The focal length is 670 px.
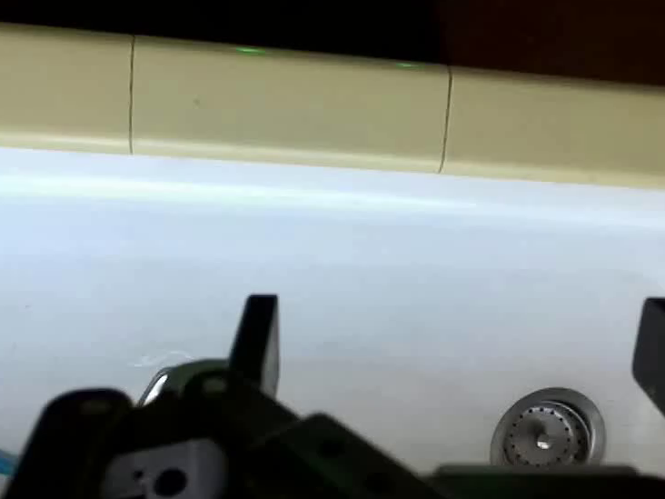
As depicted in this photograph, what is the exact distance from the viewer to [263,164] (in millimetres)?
337

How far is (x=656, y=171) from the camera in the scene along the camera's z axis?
0.37 m

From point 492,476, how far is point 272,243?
0.43m

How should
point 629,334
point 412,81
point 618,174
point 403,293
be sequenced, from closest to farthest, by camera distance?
point 412,81, point 618,174, point 403,293, point 629,334

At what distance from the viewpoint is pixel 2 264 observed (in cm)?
48.2

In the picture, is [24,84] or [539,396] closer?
[24,84]

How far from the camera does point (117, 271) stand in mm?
499

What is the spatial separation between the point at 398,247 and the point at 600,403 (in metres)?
0.24

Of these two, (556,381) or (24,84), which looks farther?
(556,381)

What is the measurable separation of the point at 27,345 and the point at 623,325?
1.608 feet

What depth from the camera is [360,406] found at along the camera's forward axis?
558 mm

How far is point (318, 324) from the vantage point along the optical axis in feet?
1.76

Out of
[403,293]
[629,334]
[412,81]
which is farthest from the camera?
[629,334]

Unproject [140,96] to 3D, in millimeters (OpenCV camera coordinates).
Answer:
(-90, -72, 313)

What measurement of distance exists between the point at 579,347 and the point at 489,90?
0.32m

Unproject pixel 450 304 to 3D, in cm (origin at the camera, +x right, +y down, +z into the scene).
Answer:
(9.8, 4.5, 55.3)

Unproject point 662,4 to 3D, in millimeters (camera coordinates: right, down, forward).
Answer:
(497, -369, 1008)

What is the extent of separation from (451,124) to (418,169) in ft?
0.09

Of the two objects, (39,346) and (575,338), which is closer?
(39,346)

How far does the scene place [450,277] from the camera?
0.55 metres

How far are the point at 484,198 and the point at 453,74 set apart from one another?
0.266 feet

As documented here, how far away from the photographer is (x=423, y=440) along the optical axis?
1.886 ft

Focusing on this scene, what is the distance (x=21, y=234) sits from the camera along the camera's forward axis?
1.578 ft
